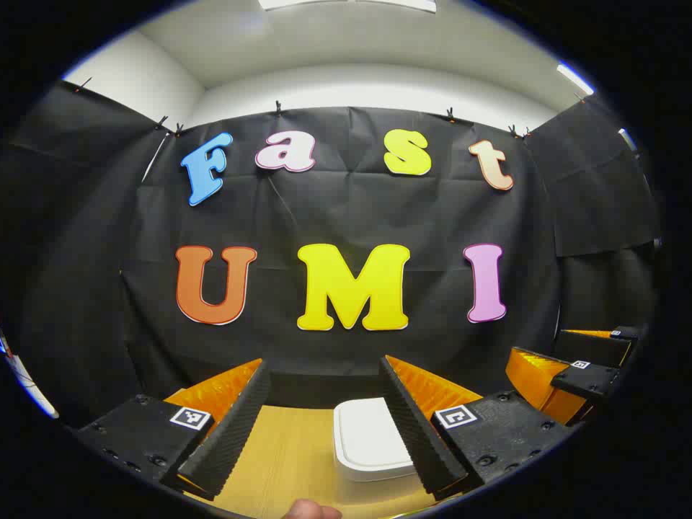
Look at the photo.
Distance of the surface at column 199, row 268 relative to the surface at column 215, row 231 in inches? No need to be exact. Reply in plain English.
=> The segment joining the surface at column 215, row 231 and the surface at column 199, row 268 has a length of 6 inches.
Give the depth of the surface at column 448, row 228 relative to the camera. Give it in inches. No need to be exact. Reply in plain English.
=> In camera coordinates, the surface at column 448, row 228 has a depth of 28 inches.
Tell me the distance from the camera to the surface at column 236, row 228. Give it in inches. No need to be exact. Reply in plain English.
=> The depth at the surface at column 236, row 228 is 26 inches.
